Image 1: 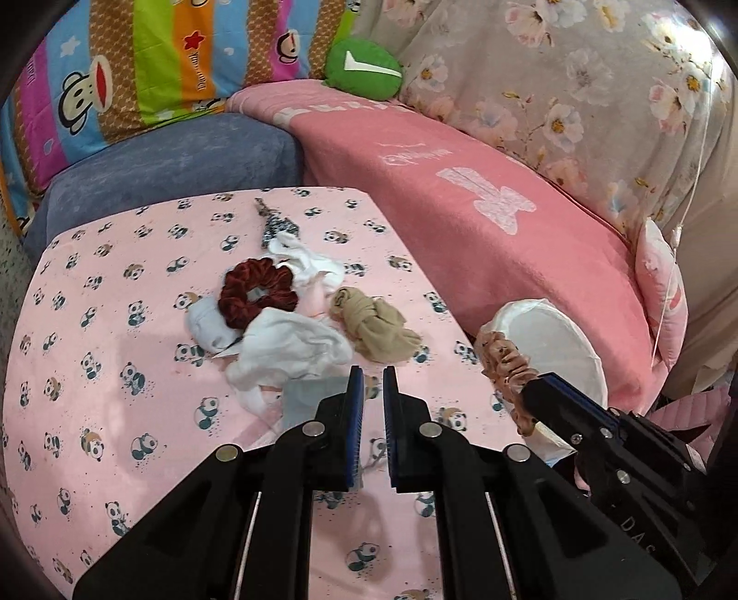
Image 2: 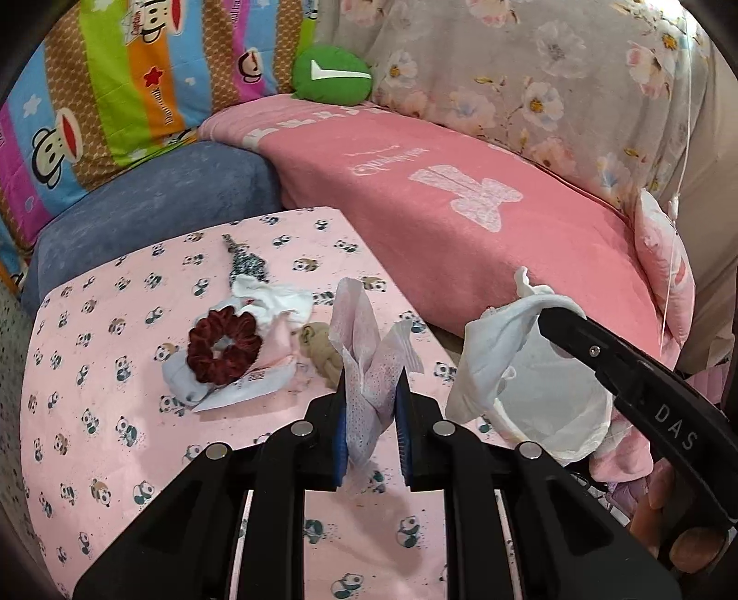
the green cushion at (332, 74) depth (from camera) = 87.7 cm.
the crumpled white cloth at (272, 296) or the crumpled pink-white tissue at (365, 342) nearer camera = The crumpled pink-white tissue.
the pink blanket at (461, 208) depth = 48.6 cm.
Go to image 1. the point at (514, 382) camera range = 12.7 cm.
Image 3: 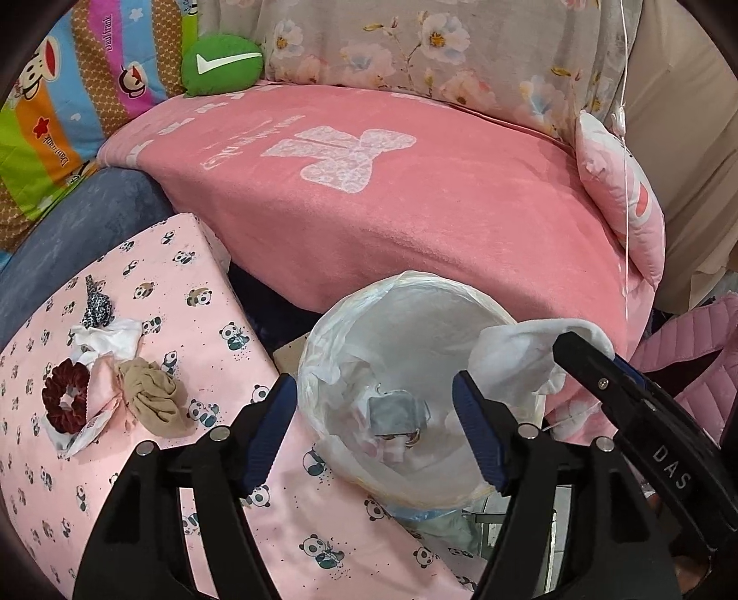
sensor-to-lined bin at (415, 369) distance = 45.5 cm.
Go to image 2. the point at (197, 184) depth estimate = 54.8 cm.
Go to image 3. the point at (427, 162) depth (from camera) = 45.2 cm.
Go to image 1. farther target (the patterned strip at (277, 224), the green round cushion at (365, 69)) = The green round cushion.
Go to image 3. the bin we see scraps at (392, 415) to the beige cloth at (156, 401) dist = 33.1 cm.
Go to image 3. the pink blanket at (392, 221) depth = 34.6 cm.
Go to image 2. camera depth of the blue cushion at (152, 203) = 47.3 cm.
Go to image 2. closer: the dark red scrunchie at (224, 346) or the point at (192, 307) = The dark red scrunchie at (224, 346).
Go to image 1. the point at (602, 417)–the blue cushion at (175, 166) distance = 74.3 cm.
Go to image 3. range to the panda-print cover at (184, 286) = 29.8 cm.
